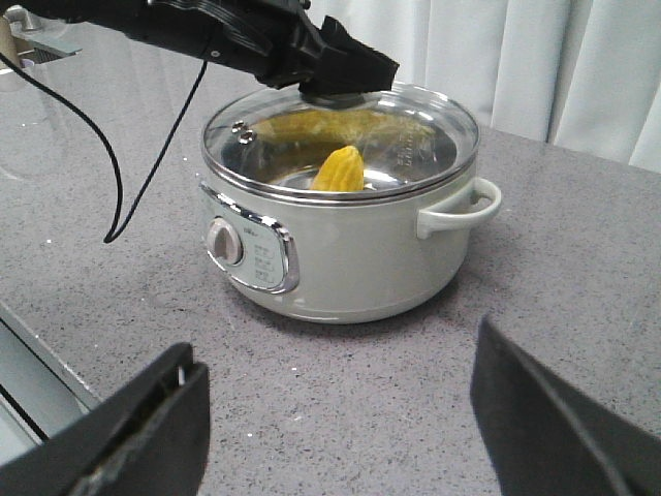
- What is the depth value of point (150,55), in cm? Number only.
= 109.2
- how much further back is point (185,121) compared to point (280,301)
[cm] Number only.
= 40.6
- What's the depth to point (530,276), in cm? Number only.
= 49.0
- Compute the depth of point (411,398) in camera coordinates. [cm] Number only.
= 37.9
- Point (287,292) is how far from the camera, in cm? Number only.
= 39.4
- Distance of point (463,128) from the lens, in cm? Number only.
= 44.3
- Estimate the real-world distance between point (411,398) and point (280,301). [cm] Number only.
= 12.3
